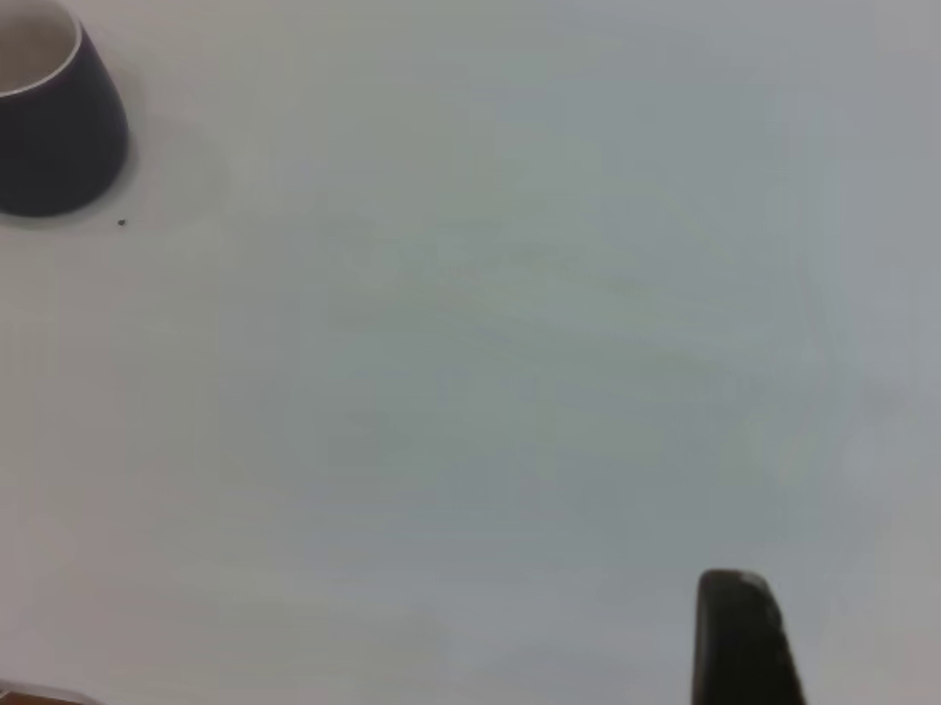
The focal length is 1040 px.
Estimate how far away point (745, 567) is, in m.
0.491
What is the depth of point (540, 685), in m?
0.455
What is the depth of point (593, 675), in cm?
46.0
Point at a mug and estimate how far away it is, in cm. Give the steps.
Position in the image: (62, 115)
Edge pixels: (64, 5), (64, 212)
Size in pixels = 212 − 5 = 207 px
Actual size ≈ 10.3 cm
Distance = focal length × actual size / size in pixels = 1040 × 10.3 / 207 = 51.7 cm
